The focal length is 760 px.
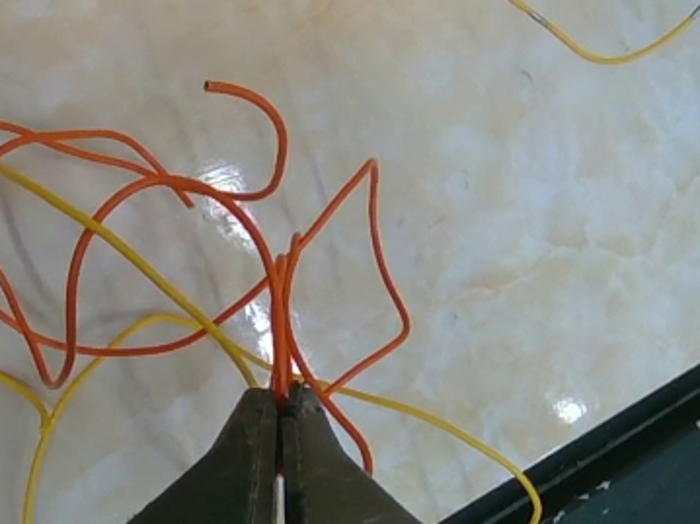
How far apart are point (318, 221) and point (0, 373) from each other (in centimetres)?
9.9

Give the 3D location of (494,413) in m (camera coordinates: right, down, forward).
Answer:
(0.048, 0.051, 0.256)

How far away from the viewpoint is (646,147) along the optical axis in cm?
29.7

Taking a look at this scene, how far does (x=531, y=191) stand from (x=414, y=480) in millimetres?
105

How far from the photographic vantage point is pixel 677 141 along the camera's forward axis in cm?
30.5

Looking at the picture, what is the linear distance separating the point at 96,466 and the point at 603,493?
180mm

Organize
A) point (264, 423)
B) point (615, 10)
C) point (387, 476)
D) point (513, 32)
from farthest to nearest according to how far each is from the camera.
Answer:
point (615, 10) > point (513, 32) > point (387, 476) > point (264, 423)

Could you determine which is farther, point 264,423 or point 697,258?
point 697,258

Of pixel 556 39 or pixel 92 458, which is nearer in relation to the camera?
pixel 92 458

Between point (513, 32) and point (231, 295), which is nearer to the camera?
point (231, 295)

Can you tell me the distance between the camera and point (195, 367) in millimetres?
207

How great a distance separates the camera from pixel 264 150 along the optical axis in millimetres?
221

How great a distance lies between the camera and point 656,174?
0.980 feet

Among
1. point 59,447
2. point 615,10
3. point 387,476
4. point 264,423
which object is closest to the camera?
point 264,423

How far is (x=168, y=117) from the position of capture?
20.7cm

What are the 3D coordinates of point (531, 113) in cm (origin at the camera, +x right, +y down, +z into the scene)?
(6.1, -5.0, 27.0)

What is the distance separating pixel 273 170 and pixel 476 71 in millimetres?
82

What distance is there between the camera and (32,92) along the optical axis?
0.624 feet

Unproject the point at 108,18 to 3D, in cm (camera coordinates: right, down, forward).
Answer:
(-6.4, -6.5, 20.1)

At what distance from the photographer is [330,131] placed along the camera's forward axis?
232 mm

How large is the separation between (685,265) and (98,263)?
22.2 centimetres

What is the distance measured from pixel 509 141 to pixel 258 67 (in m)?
0.092

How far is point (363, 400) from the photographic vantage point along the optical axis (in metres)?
0.232
